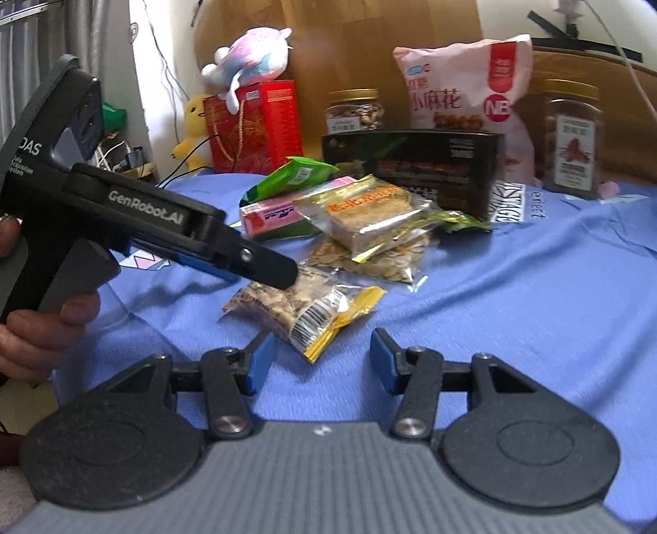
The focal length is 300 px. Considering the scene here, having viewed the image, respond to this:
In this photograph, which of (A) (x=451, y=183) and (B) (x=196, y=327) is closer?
(B) (x=196, y=327)

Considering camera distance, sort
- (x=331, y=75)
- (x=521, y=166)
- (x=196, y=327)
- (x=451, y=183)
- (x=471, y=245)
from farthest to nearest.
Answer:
(x=331, y=75)
(x=521, y=166)
(x=451, y=183)
(x=471, y=245)
(x=196, y=327)

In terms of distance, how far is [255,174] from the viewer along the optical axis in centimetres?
59.6

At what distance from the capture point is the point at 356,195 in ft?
0.817

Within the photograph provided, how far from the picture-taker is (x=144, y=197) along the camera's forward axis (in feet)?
0.321

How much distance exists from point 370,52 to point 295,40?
0.189 meters

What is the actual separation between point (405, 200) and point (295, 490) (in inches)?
8.79

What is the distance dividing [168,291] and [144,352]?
0.248ft

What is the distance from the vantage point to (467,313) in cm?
16.5

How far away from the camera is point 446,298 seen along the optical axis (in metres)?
0.176

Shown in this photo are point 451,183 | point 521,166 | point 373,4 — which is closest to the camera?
point 451,183

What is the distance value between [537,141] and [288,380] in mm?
475

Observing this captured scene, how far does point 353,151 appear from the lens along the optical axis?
340 mm

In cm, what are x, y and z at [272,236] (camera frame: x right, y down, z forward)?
(-4.5, -2.5, 29.5)

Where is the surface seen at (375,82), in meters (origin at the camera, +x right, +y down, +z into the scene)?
(0.109, -0.349, 0.514)

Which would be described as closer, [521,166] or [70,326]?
[70,326]

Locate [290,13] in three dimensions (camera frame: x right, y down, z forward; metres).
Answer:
(-0.064, -0.561, 0.519)

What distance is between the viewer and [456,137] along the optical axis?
0.824 feet

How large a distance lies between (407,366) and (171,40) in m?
1.148

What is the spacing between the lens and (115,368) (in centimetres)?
16.3

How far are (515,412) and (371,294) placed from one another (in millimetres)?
132

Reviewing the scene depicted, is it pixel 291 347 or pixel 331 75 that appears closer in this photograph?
pixel 291 347

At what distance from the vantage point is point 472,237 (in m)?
0.240
